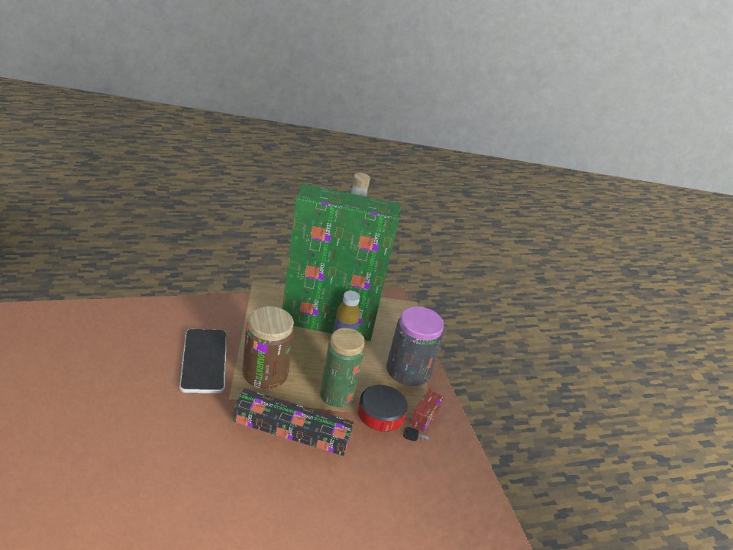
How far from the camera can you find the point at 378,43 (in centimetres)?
330.6

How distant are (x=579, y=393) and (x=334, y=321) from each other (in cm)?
123.6

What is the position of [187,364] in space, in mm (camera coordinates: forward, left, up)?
(1224, 322, -161)

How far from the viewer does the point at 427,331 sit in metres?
1.22

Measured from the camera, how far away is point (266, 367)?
118.1 centimetres

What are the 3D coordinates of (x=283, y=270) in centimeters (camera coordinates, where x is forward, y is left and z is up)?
(253.6, 30.8, 1.8)

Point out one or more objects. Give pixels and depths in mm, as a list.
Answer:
- jar (268, 347): 1152 mm
- phone (204, 361): 1237 mm

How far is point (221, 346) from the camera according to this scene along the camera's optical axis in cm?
127.6

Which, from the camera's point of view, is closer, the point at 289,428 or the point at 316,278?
the point at 289,428

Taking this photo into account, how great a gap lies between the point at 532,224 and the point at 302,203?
2.12 metres

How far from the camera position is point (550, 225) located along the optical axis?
315.5 centimetres

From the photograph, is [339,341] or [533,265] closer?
[339,341]

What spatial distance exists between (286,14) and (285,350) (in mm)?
2479

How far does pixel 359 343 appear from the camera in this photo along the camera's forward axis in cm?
114.6

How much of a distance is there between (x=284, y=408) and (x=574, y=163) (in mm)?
2953

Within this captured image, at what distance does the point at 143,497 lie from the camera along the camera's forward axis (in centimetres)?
100.8

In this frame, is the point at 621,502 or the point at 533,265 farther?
the point at 533,265

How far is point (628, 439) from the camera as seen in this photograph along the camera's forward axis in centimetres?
213.5
